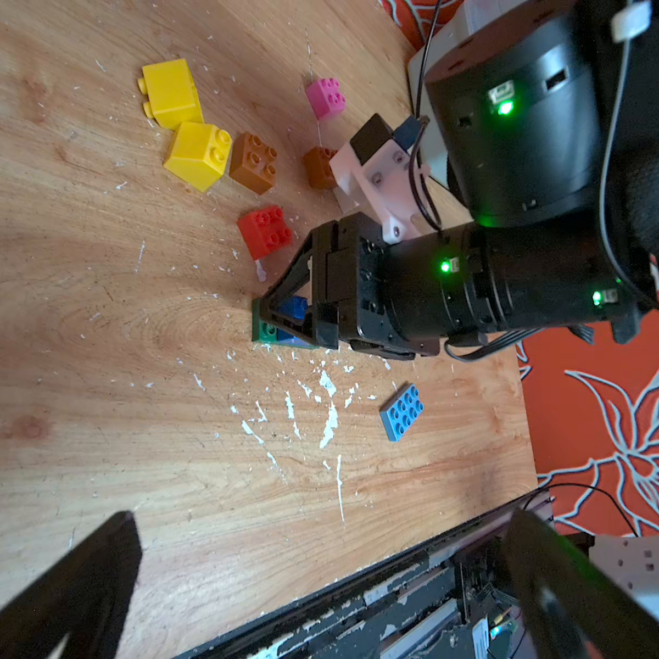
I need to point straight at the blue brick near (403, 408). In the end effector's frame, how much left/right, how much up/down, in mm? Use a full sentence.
Aligning the claw with the blue brick near (403, 408) in the gripper's frame takes 90 millimeters to the right and 168 millimeters down.
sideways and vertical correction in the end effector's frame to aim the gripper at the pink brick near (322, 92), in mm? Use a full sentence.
In the gripper's own frame, pointing the fingers straight at the pink brick near (322, 92) calls for a shift of 4 millimeters to the right and 112 millimeters up.
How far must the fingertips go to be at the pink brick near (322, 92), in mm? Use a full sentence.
Measured from the fingertips, the pink brick near (322, 92) is 394 millimeters away.
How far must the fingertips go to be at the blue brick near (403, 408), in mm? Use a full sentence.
Measured from the fingertips, the blue brick near (403, 408) is 311 millimeters away.
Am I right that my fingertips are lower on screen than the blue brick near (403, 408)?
Yes.
